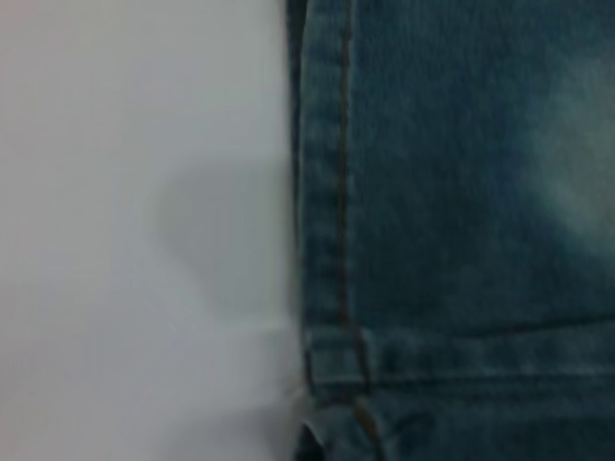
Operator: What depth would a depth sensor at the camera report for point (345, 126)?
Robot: 0.266 m or so.
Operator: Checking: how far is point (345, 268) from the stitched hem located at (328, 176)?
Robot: I'd say 0.032 m.
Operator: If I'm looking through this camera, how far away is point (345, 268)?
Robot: Its depth is about 0.248 m.
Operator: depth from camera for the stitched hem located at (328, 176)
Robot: I'd estimate 0.259 m.
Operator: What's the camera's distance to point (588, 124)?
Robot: Around 0.272 m.
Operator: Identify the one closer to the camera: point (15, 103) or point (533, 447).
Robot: Point (533, 447) is the nearer one.
